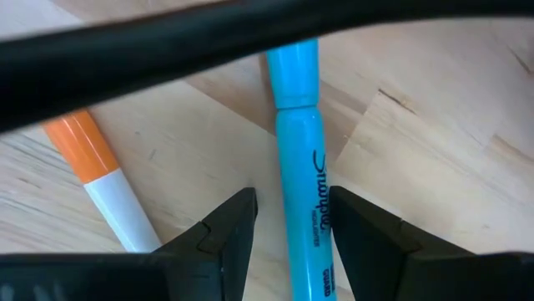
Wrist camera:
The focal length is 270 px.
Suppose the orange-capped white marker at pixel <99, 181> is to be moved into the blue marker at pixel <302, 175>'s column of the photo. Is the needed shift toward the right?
yes
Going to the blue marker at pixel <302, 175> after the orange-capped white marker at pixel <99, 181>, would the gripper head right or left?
right
